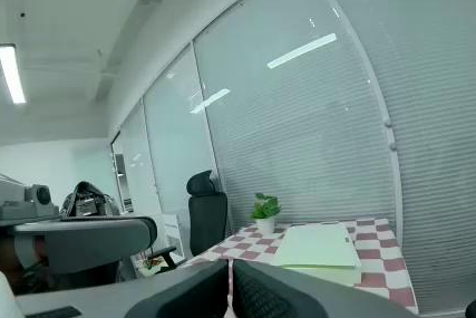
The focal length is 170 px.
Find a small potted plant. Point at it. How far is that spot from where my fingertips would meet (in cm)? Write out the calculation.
Where the fingertips would meet: at (218, 254), depth ~ 10.7 cm
Small potted plant: at (268, 209), depth ~ 87.5 cm
Forward = object depth - fingertip depth = 87.5 - 10.7 = 76.8 cm
Right of the fingertips ~ 21.6 cm
Down from the fingertips ~ 12.9 cm
Total distance = sqrt(forward**2 + right**2 + down**2) = sqrt(76.8**2 + 21.6**2 + 12.9**2) = 80.8 cm
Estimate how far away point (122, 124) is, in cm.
253.7
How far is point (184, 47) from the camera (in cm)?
137.1
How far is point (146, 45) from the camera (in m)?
1.796
